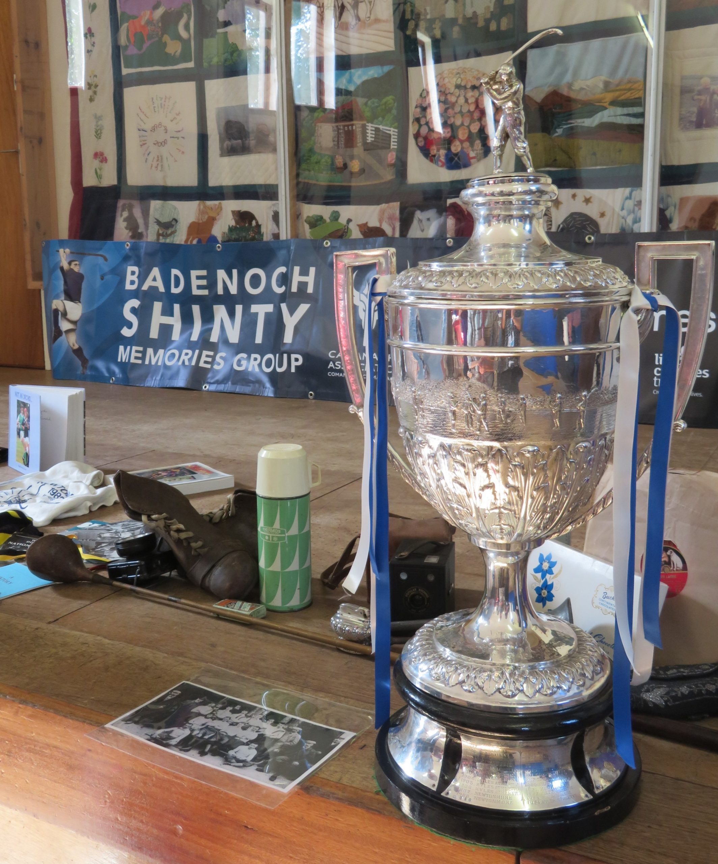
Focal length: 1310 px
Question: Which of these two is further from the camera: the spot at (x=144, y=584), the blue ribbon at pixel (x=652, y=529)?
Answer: spot at (x=144, y=584)

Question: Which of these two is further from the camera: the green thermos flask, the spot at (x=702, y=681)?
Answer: green thermos flask

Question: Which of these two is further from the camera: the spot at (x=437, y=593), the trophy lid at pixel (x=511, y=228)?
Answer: spot at (x=437, y=593)

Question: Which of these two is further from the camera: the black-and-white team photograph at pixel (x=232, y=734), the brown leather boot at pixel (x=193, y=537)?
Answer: brown leather boot

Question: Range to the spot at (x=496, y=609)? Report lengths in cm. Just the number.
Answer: 144

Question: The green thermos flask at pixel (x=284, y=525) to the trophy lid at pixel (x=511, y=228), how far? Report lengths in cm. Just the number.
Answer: 65

